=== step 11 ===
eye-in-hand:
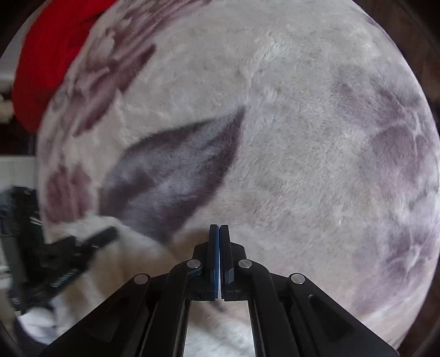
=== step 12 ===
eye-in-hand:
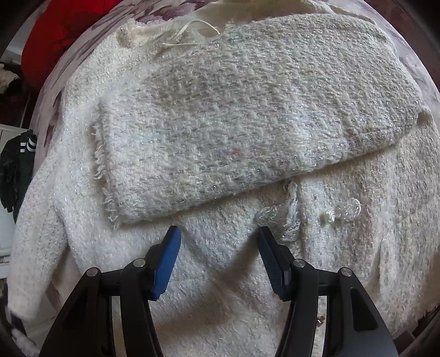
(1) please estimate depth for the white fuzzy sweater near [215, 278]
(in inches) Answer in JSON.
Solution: {"answer_in": 4.5}
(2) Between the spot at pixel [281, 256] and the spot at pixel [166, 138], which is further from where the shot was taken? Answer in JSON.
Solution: {"answer": "spot at pixel [166, 138]"}
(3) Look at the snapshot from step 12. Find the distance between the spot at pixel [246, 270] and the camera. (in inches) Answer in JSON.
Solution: {"answer_in": 4.3}
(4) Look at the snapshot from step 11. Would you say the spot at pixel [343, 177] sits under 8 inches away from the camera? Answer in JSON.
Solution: {"answer": true}
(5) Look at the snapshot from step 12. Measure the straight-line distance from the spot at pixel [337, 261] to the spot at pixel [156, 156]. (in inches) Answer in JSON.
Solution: {"answer_in": 6.5}
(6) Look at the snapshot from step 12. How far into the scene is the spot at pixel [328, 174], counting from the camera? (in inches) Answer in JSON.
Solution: {"answer_in": 4.3}
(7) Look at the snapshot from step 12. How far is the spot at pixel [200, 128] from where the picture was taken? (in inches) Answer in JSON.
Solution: {"answer_in": 4.7}
